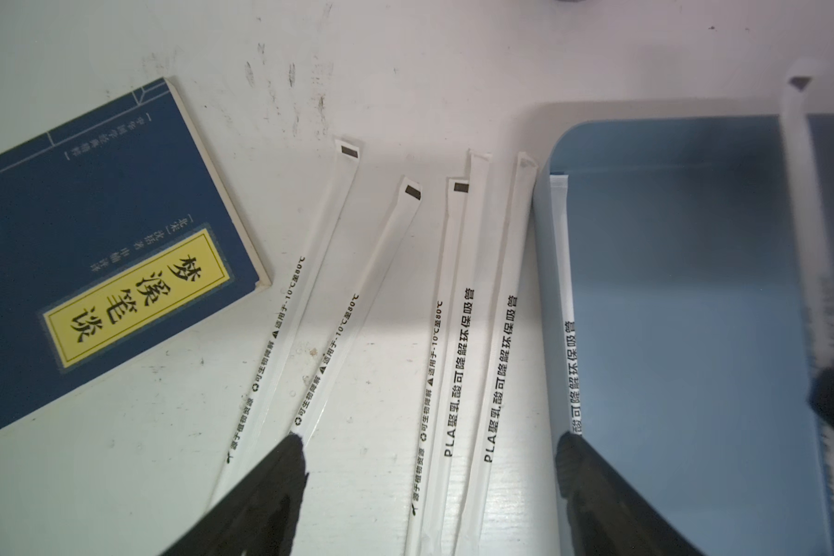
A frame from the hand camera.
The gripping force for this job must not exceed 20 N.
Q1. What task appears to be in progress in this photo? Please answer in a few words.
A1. Putting wrapped straws into a container

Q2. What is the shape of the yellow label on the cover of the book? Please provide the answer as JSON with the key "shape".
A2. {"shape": "rectangle"}

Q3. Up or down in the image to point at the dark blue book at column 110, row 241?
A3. Nudge it up.

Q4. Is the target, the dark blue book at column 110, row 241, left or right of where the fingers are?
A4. My answer: left.

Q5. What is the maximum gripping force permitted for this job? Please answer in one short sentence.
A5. The maximum permitted gripping force is 20 N.

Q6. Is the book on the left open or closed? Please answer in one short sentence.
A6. The book is closed.

